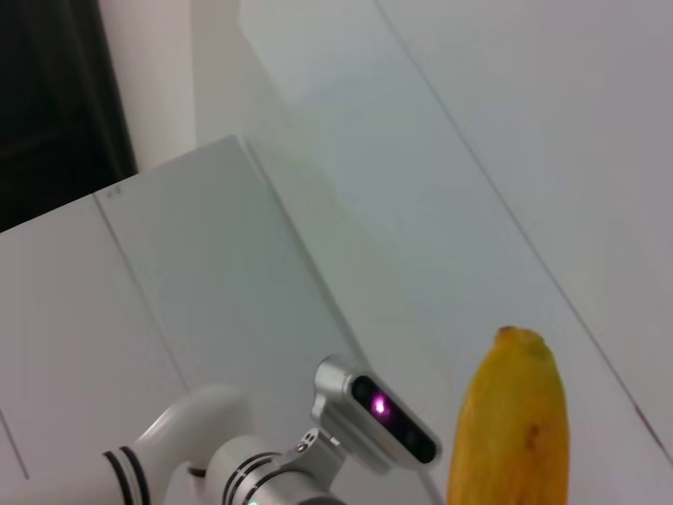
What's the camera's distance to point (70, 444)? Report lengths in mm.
~1260 millimetres

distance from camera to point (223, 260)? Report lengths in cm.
~138.0 centimetres

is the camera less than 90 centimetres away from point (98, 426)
No

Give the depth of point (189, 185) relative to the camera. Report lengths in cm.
~142.2 centimetres

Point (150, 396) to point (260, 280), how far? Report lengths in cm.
~32.1 centimetres

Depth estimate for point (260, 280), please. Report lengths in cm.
~137.3 centimetres

